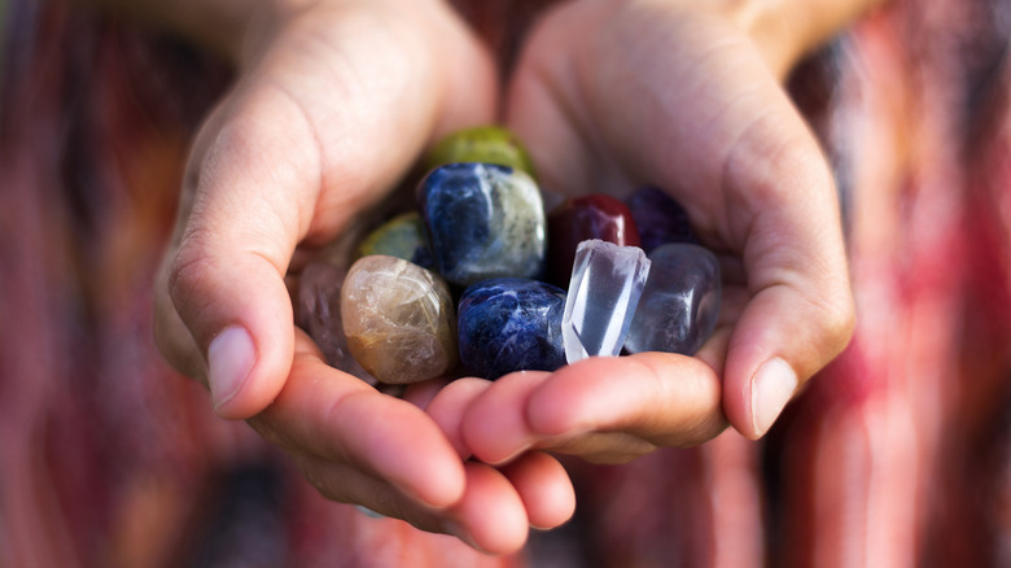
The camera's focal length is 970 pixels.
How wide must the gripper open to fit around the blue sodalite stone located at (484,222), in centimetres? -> 2.7 centimetres.
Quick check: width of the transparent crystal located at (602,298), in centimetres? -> 1.3 centimetres.
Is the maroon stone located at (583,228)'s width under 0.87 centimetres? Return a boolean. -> False
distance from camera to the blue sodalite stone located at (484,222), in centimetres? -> 20.2 centimetres.
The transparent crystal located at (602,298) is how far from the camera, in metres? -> 0.184 metres.
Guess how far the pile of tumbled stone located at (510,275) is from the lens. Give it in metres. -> 0.204 metres.
